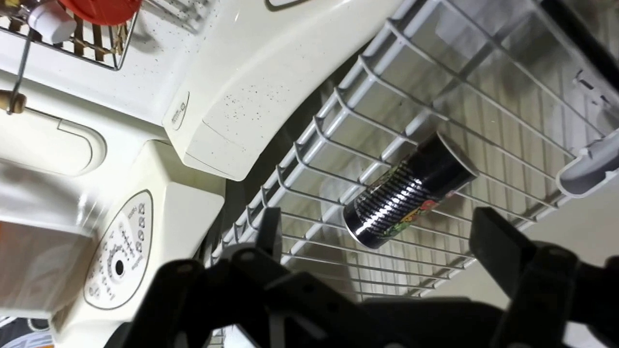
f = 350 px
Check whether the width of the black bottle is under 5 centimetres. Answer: yep
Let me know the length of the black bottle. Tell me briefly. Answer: Lengthwise, the black bottle comes in at around 9.4 centimetres.
